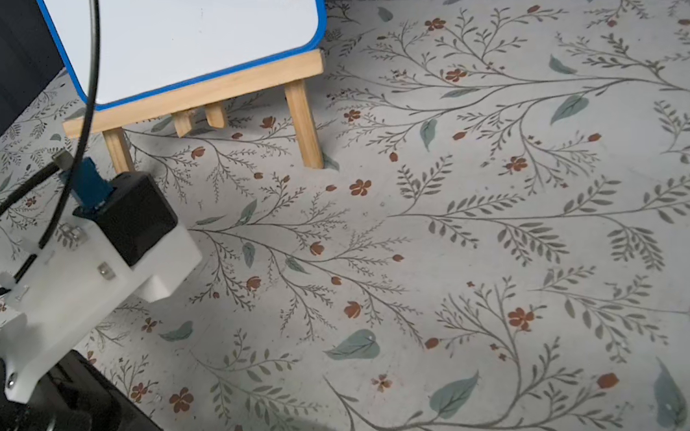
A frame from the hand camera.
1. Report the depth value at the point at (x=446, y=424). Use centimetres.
24.6 centimetres from the camera.
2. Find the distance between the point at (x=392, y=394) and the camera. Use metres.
0.259 metres.
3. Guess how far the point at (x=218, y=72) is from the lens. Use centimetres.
Roughly 32.7 centimetres from the viewpoint.
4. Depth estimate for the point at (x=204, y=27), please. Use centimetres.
It's roughly 31.3 centimetres from the lens.
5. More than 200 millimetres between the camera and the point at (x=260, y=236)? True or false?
True.
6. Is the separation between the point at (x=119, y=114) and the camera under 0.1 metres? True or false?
False.
